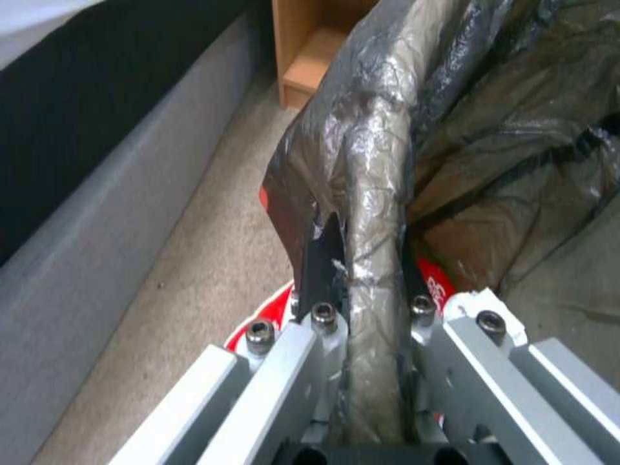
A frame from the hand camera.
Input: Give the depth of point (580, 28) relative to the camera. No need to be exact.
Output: 6 inches.
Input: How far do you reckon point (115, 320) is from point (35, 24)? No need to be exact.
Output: 14 inches.
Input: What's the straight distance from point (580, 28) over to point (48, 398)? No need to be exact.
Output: 24 inches.
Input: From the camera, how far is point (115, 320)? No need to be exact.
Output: 21 inches.
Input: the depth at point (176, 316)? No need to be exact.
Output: 21 inches.
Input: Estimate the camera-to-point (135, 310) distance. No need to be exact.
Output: 22 inches.
